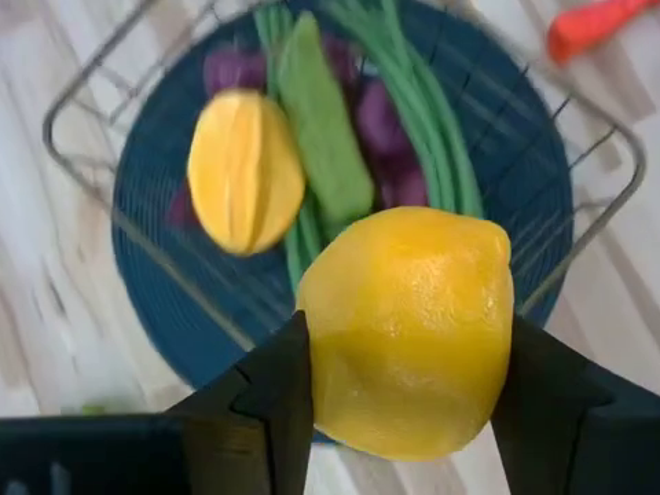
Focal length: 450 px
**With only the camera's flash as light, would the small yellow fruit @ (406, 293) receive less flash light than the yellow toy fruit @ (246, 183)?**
No

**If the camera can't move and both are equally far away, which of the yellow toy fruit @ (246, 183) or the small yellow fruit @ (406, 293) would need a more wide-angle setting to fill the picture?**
The yellow toy fruit

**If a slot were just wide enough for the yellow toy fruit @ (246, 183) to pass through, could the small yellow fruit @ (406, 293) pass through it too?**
Yes

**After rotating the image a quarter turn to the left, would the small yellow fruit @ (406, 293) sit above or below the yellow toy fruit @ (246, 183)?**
Above

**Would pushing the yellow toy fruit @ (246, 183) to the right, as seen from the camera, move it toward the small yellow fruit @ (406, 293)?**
Yes

